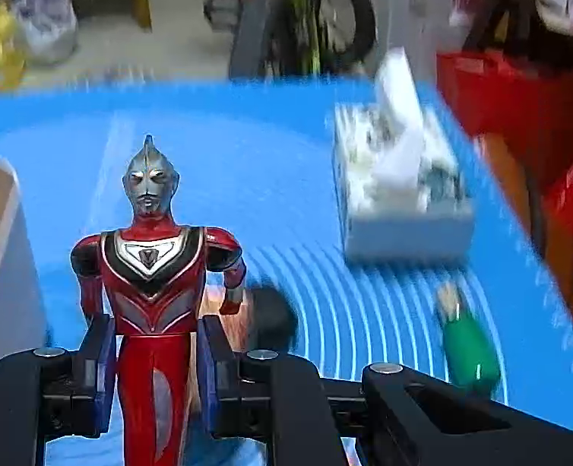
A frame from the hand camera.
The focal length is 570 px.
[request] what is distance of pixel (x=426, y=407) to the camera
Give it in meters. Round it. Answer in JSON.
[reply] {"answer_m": 0.09}
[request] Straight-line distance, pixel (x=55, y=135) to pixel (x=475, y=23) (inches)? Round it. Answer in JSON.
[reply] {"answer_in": 40}
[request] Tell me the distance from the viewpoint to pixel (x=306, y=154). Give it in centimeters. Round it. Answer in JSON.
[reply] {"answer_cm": 51}
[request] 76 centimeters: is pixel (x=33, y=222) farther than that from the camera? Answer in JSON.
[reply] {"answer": false}
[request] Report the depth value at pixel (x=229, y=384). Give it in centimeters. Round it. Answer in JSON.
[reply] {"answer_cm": 10}
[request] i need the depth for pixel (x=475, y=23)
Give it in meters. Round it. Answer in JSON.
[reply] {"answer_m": 1.18}
